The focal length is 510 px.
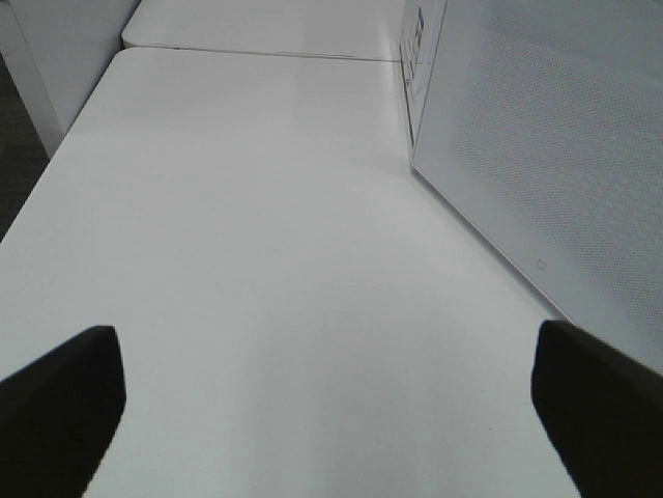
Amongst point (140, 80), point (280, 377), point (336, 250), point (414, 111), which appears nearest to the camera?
point (280, 377)

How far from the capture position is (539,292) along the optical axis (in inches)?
17.19

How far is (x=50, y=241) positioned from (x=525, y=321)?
0.419m

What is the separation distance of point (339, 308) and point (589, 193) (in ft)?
0.670

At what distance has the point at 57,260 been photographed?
17.72 inches

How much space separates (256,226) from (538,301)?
0.256m

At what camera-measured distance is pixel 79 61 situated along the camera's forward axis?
1.956ft

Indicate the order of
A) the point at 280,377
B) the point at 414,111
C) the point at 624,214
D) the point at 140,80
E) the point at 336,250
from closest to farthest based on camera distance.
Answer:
the point at 624,214 → the point at 280,377 → the point at 336,250 → the point at 414,111 → the point at 140,80

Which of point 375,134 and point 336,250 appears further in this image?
point 375,134

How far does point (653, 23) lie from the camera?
10.91 inches

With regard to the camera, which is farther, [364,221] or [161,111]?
[161,111]

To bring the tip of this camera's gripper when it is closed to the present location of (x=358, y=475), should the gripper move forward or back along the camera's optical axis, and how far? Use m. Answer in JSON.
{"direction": "forward", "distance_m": 0.214}

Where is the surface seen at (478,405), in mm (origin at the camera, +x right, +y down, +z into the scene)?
(106, 128, 369)

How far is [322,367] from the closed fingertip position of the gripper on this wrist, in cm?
27.5

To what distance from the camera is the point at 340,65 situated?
0.673 meters

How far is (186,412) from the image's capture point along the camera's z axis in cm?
36.1

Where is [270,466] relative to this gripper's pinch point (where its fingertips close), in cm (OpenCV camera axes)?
(-3.8, 12.5, 21.7)

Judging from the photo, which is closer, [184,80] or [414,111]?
[414,111]

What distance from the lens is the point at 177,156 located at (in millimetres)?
549

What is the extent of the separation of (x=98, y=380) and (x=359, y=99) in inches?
21.84

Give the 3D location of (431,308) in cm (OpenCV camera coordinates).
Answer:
(8.4, 6.8, 42.3)

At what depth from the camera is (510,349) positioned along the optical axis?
0.399m

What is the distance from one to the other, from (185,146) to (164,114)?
6.8 centimetres

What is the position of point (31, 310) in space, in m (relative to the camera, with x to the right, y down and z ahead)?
(-0.240, 0.068, 0.416)

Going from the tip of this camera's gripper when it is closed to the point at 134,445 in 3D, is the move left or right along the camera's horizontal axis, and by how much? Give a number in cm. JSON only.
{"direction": "left", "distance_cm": 13.1}

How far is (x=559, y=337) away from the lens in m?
0.110

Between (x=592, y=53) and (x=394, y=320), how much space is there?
0.233m
